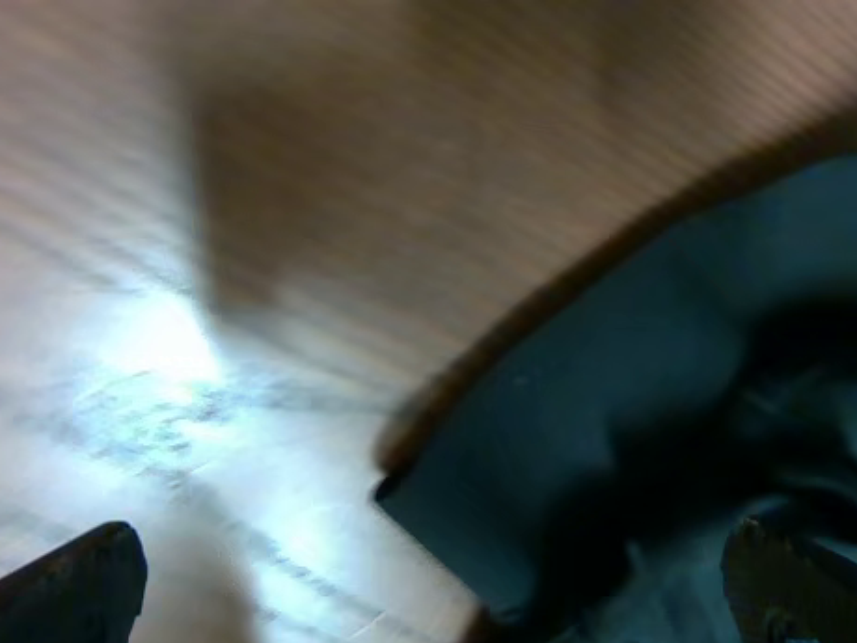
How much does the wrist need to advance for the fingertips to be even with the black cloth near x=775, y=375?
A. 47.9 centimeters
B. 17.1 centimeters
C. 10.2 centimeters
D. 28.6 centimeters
C

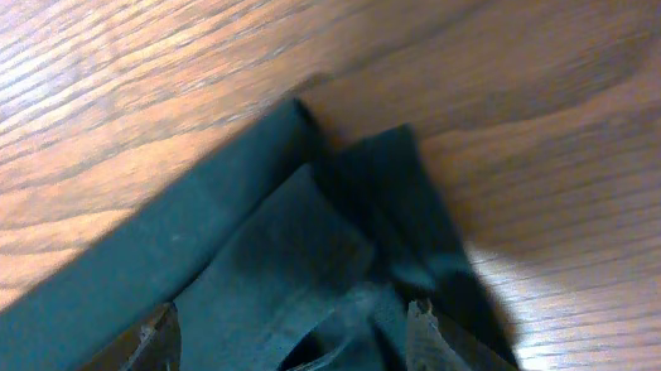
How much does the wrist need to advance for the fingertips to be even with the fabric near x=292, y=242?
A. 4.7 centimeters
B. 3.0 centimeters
A

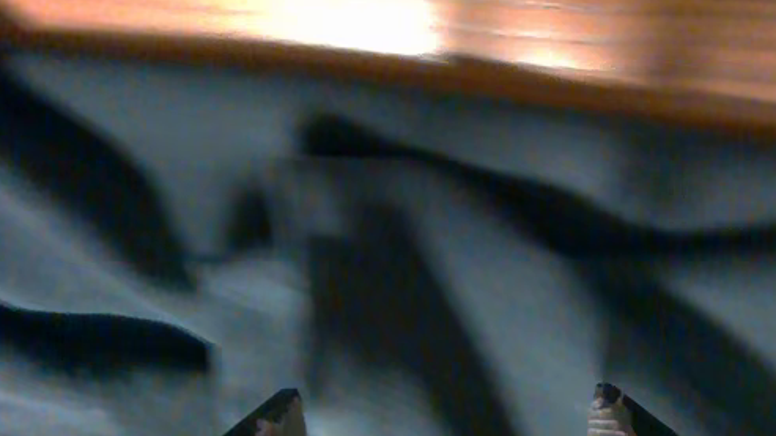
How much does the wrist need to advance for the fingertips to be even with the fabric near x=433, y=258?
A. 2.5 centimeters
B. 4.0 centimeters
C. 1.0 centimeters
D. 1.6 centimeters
B

